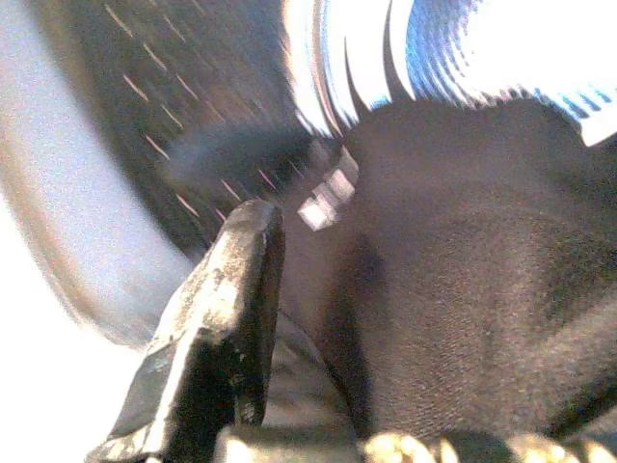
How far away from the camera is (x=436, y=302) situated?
0.278 feet

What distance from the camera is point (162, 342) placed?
0.059 metres

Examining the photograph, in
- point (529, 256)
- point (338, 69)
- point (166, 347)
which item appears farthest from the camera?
point (338, 69)

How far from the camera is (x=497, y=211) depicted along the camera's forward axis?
0.294ft

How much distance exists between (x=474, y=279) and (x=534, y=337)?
0.051 ft

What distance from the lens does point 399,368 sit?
8.5 centimetres

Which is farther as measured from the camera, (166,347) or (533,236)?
(533,236)

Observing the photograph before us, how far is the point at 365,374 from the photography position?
0.092 metres

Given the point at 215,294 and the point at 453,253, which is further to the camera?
the point at 453,253

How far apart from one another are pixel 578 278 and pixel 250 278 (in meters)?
0.061

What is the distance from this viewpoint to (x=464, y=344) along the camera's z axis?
77mm

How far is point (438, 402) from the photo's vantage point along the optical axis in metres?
0.075

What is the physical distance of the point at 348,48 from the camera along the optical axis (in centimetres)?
53.9

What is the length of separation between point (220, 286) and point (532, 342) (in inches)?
2.30

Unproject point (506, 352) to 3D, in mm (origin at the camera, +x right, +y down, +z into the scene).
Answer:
(38, 24, 74)

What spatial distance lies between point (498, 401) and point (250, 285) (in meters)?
0.050

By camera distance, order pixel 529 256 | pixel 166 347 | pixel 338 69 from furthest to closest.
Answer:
pixel 338 69, pixel 529 256, pixel 166 347

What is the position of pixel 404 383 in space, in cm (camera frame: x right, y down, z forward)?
(2.0, 3.4, 8.2)

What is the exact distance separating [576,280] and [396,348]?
38mm

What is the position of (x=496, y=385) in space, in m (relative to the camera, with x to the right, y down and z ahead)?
(0.035, 0.030, 0.072)

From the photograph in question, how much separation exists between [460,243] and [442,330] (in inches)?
0.82

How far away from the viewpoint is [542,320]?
72 millimetres
